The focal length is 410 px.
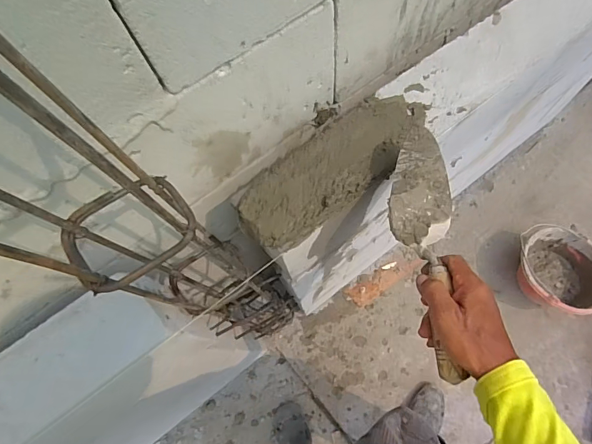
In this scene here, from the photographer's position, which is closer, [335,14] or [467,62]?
[335,14]

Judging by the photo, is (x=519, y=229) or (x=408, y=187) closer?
(x=408, y=187)

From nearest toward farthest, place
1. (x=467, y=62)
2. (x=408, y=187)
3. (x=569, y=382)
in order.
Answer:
(x=408, y=187), (x=467, y=62), (x=569, y=382)

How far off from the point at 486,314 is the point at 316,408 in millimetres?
968

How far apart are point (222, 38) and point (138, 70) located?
0.280 ft

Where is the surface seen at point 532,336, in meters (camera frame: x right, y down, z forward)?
(0.740, 0.357, 1.215)

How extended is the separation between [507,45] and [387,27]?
0.553 ft

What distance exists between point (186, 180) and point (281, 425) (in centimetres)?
91.3

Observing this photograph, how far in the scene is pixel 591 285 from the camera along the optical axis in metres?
1.135

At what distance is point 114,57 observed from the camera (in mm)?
342

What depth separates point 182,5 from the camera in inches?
13.52

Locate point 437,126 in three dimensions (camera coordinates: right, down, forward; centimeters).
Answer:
(18.5, -12.4, 51.6)

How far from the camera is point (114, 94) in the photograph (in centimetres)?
36.9

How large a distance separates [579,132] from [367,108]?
132.9 cm

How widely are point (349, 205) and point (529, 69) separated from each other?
325mm

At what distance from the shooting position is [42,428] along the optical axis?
0.447 meters

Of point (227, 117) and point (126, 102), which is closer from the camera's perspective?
point (126, 102)

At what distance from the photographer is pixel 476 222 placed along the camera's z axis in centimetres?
133.8

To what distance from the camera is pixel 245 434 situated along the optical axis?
3.985ft

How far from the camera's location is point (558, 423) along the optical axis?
1.040ft

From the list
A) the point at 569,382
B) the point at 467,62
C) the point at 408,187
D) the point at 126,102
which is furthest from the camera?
the point at 569,382

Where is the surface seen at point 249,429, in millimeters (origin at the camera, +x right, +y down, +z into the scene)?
(-134, 611, 1219)

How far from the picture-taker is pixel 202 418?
1.240 metres
